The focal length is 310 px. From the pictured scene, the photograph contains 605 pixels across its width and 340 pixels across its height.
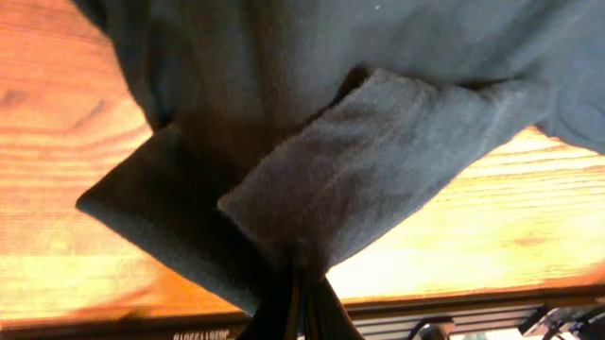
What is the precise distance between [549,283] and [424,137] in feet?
1.14

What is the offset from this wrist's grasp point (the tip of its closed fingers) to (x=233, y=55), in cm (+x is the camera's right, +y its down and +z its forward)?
(-3.3, -9.0, 5.4)

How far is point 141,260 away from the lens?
22.7 cm

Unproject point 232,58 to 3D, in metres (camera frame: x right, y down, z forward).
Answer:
(-0.035, -0.055, 0.150)

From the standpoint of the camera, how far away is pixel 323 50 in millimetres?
160

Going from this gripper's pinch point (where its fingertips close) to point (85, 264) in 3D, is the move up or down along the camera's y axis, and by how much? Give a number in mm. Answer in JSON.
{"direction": "down", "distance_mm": 34}

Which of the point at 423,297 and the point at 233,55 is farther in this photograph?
the point at 423,297

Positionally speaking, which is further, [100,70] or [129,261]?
[129,261]

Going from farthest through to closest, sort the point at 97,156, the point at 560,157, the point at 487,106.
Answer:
the point at 560,157 → the point at 487,106 → the point at 97,156

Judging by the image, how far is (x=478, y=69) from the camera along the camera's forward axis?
0.19m

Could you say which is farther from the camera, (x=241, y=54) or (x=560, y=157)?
(x=560, y=157)

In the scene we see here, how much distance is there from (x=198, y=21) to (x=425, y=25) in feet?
0.40

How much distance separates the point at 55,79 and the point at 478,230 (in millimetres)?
335

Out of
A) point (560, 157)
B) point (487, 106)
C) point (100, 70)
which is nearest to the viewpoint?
point (100, 70)

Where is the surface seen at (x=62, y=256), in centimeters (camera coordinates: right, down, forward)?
(-16.7, 5.9, 21.0)

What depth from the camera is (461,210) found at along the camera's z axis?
26.6 centimetres

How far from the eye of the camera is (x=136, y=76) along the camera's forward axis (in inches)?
5.81

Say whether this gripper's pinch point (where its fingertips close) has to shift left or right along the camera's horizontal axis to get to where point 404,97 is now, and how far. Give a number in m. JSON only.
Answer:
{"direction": "right", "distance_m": 0.062}

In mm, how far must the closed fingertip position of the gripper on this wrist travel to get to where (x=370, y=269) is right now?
215

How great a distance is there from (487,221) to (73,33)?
1.078 feet

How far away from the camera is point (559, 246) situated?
33.8 centimetres

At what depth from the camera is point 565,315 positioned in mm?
387

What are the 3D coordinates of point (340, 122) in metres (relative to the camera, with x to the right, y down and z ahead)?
(0.022, -0.028, 0.179)

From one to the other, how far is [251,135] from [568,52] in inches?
8.19

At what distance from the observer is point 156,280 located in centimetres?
24.4

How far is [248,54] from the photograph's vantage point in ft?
0.49

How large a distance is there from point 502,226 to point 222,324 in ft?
0.90
